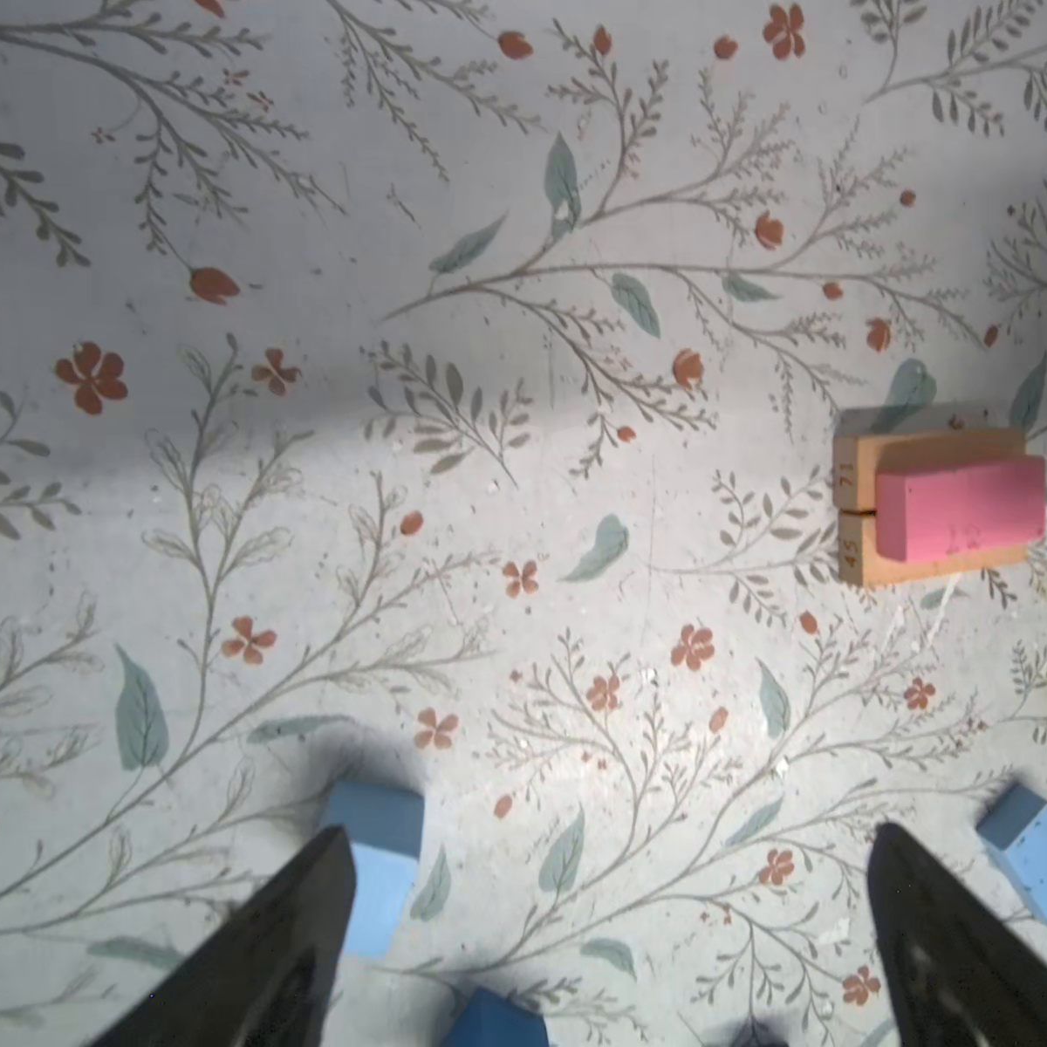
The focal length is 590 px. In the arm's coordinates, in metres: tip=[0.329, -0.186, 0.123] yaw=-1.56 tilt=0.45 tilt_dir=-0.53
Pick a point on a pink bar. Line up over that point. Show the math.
Pink bar: pixel (954, 510)
Going straight down, the gripper lands at: (525, 655)
Offset right in the picture ≈ 0.145 m
Offset up in the picture ≈ 0.046 m
Picture right, in the arm's axes = (cos(yaw), sin(yaw)) = (cos(-1.56), sin(-1.56)) = (0.011, -1.000)
Picture up, in the arm's axes = (-sin(yaw), cos(yaw)) = (1.000, 0.011)
Move = offset right × picture right + offset up × picture up = 0.145 × (0.011, -1.000) + 0.046 × (1.000, 0.011) = (0.048, -0.144) m
Goal = tip + move = (0.329, -0.186) + (0.048, -0.144) = (0.377, -0.330) m
Length of the move = √(0.048² + (-0.144)²) = 0.152 m
Lined up before the move (within 0.02 m)? 0.152 ≥ 0.02, so no
